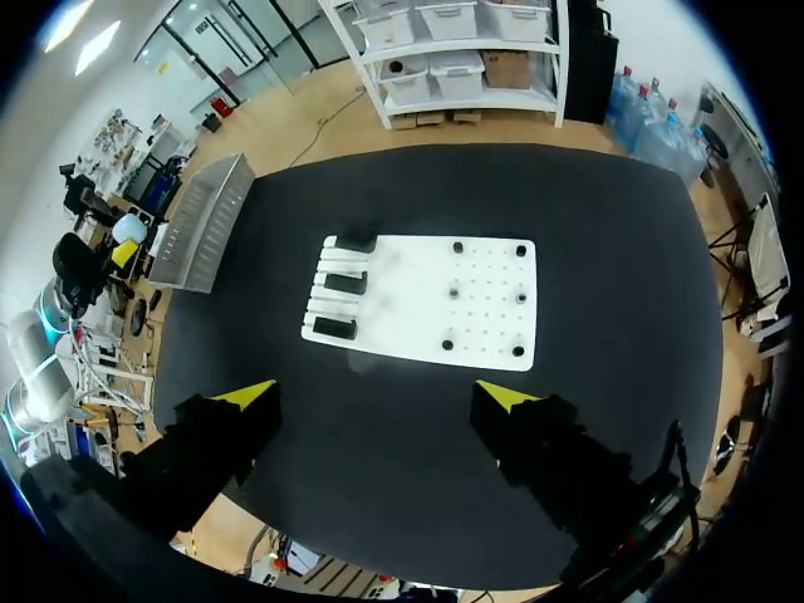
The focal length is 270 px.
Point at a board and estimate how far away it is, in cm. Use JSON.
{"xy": [426, 319], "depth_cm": 30.8}
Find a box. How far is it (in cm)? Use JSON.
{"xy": [200, 220], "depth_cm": 59.8}
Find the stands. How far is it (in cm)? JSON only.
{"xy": [344, 283], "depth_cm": 33.3}
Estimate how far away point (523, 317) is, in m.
0.271
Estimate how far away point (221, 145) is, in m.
2.511
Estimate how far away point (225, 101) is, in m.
2.722
